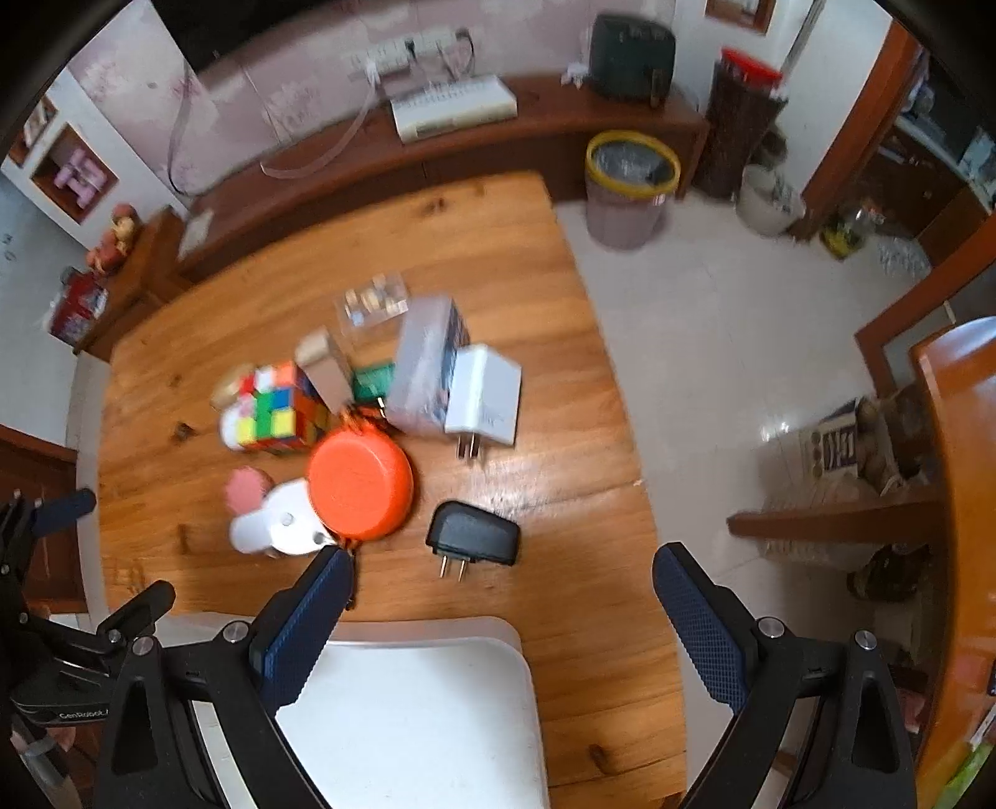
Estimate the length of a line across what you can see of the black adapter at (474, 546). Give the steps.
Real size ≈ 5.9 cm
Endpoints: (427, 532), (517, 559)
Apparent size = √((517 - 427)² + (559 - 532)²) = 94 px
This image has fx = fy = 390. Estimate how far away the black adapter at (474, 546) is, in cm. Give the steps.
Distance = focal length · real size / apparent size = 390 · 5.9 / 94 = 24.5 cm
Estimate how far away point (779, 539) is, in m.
0.645
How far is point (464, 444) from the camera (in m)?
0.242
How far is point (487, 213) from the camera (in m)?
0.319
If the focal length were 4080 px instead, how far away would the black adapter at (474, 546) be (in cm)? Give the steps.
Distance = focal length · real size / apparent size = 4080 · 5.9 / 94 = 256.1 cm
